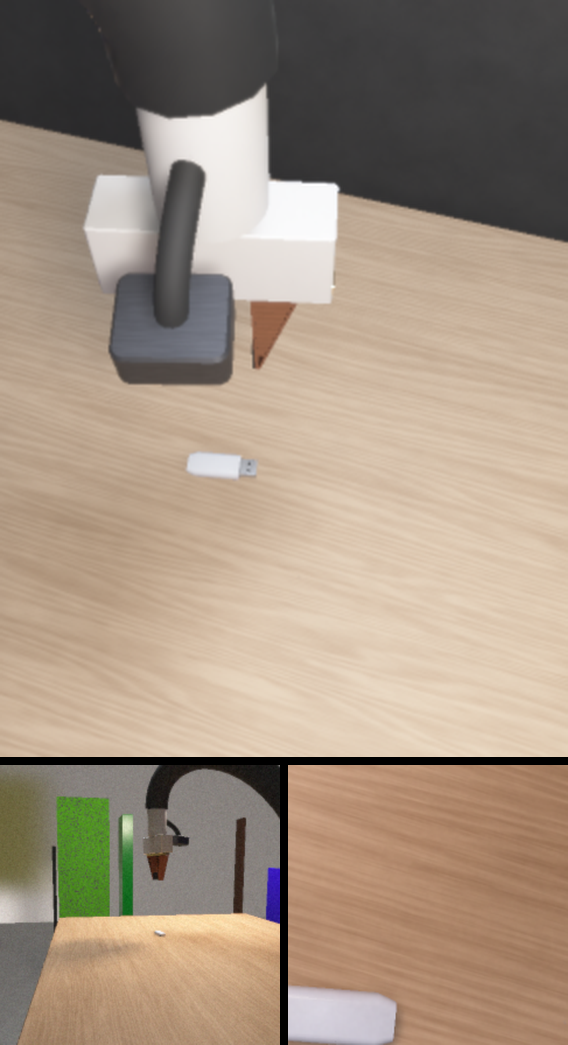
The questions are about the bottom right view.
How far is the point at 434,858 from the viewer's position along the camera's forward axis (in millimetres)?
240

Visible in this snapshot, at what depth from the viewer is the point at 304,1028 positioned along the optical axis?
0.230 metres

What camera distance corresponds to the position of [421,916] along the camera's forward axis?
0.791 ft

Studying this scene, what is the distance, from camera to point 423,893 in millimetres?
241

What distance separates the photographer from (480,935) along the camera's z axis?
0.804 feet
